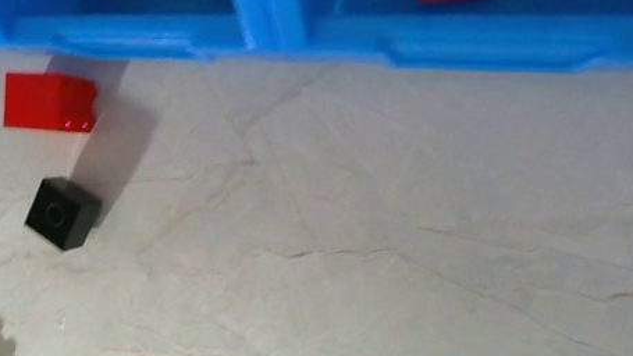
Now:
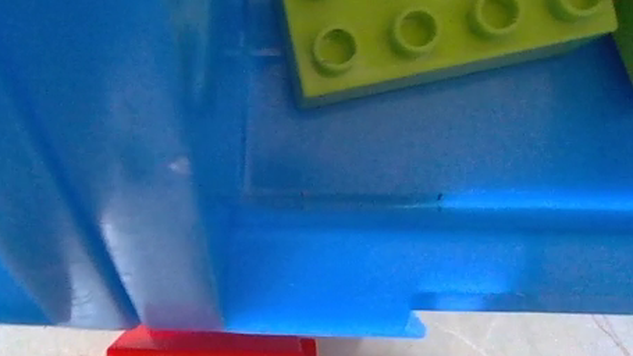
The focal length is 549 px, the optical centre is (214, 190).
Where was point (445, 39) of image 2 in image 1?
out of view
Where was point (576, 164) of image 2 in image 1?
[198, 12]
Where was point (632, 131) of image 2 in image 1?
out of view
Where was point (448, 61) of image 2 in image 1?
out of view
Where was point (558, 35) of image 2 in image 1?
out of view
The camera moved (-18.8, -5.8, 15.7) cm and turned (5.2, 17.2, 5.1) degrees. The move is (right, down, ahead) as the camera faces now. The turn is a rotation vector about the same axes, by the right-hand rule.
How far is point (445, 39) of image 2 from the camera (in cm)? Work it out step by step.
In image 1: out of view, so can't triangulate
Depth by eye ≈ 11.0 cm
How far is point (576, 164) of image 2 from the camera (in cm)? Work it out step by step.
In image 1: (198, 12)
Lens distortion: small
Without the rotation = (198, 12) rotated by (-5.2, -17.2, -5.1) degrees = (15, 67)
Parallax in x = 15 - 576 = -561 px
Pixels from centre = 15 - 214 = -199 px
Depth = (focal length × move right - pixels from centre × move ahead) / parallax = (549 × (-18.8) - (-199) × 15.7) / (-561) = (-10321.2 - (-3124.3)) / (-561) = -7196.9 / (-561) = 12.8 cm
